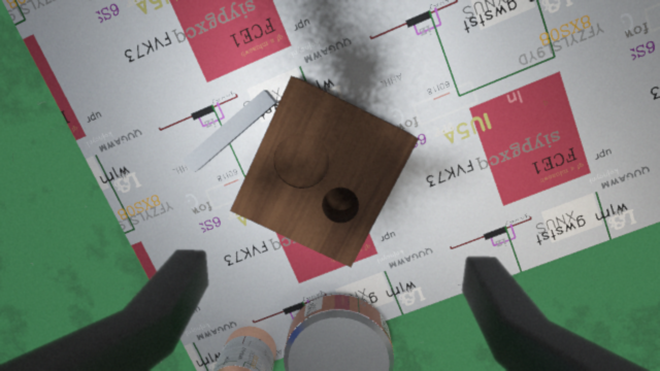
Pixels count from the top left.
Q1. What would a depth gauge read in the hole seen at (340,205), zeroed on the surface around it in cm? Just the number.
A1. 3.5

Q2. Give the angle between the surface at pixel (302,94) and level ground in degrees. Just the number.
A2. 0

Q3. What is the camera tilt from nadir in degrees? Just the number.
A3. 12

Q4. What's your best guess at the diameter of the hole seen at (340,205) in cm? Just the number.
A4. 2.5

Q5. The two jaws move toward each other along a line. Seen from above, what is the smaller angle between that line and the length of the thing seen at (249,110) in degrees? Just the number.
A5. 41

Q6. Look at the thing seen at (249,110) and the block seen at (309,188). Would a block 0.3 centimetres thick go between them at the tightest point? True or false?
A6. True.

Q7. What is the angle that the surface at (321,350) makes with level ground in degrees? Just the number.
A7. 0

